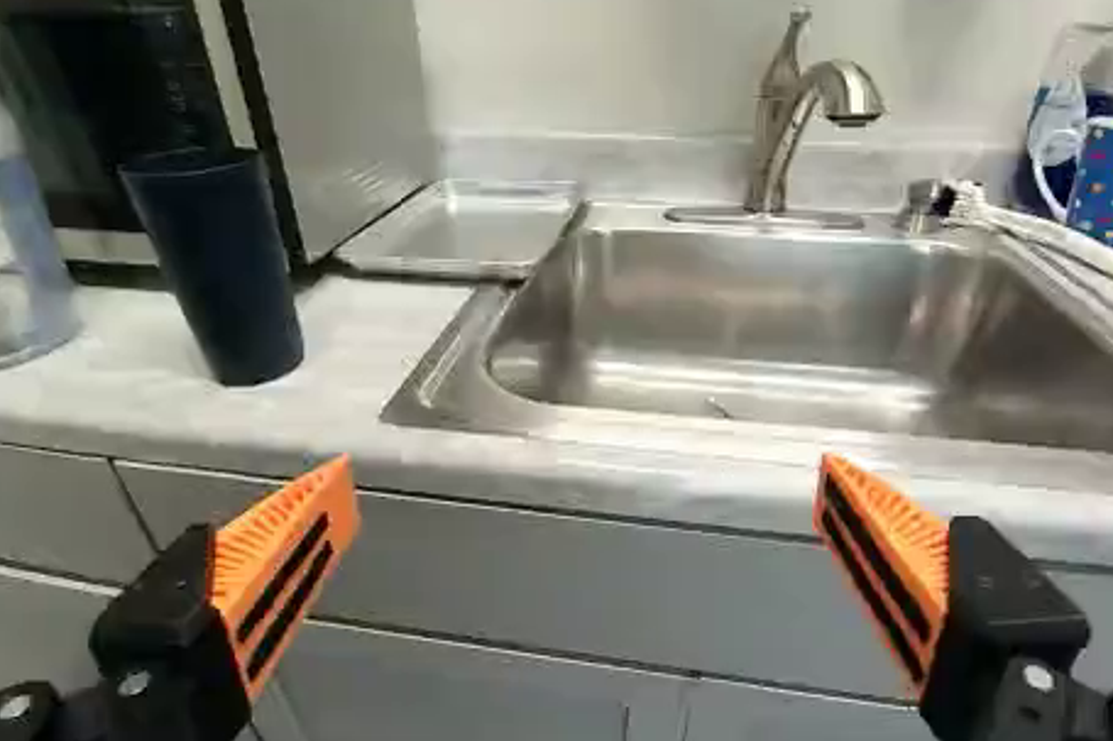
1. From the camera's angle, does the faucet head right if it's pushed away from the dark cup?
Yes
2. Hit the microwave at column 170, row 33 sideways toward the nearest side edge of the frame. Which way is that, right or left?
Left
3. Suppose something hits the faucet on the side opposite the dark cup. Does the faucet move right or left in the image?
Left
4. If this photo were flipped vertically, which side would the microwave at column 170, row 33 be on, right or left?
Left
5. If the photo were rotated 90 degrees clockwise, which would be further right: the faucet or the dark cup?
The faucet
